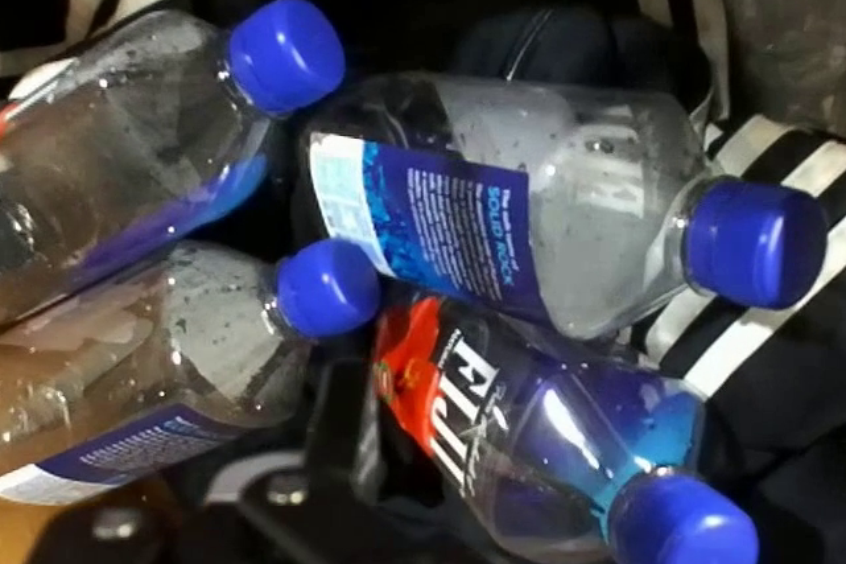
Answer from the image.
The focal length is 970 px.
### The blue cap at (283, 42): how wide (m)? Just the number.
0.033

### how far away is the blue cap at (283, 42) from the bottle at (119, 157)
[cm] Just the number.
6.5

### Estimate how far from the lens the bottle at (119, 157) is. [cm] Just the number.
30.0

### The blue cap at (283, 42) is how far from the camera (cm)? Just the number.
28.2

